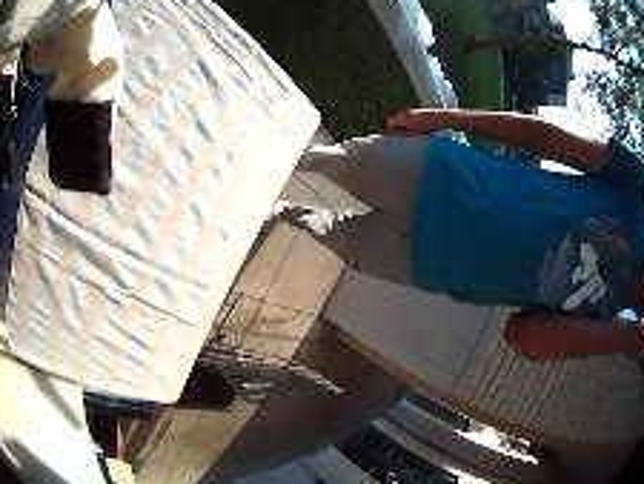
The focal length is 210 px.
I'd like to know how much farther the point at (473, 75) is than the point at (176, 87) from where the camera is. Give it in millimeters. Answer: approx. 2669 mm
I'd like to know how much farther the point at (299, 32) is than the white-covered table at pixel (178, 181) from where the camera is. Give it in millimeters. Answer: approx. 672 mm
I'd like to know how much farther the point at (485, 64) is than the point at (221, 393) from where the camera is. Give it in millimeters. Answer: approx. 1827 mm
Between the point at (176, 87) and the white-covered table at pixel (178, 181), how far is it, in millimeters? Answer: approx. 147 mm
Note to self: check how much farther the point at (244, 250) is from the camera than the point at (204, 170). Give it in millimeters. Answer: approx. 91 mm
